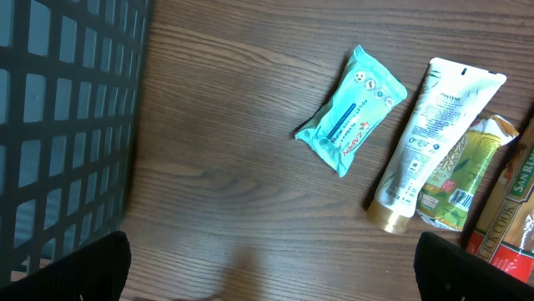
What lateral correction lines the TCP up with the teal packet?
Answer: Right: 9 centimeters.
Would you say the green sachet is less than 60 centimeters from the gripper's fingertips? (yes/no)
Answer: Yes.
How far must the fingertips go to be at the white tube?
Answer: Approx. 28 centimeters.
